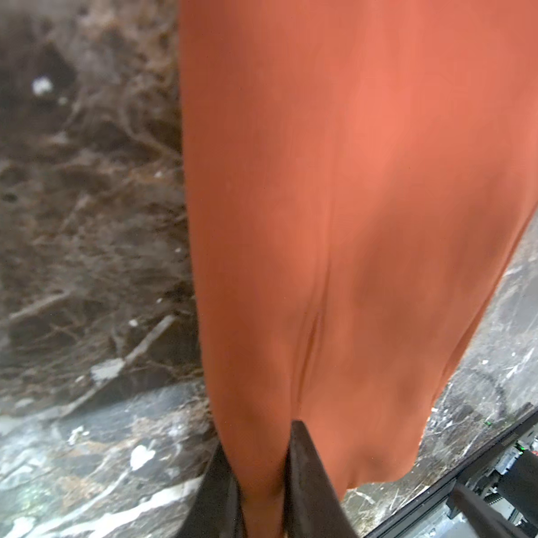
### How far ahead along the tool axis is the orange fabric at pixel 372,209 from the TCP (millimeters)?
~35 mm

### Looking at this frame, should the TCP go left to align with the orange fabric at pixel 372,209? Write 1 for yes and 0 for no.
0

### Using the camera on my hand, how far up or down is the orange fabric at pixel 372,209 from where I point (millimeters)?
59 mm up

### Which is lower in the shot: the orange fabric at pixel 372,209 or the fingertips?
the fingertips

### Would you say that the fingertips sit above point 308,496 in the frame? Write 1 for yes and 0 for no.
1

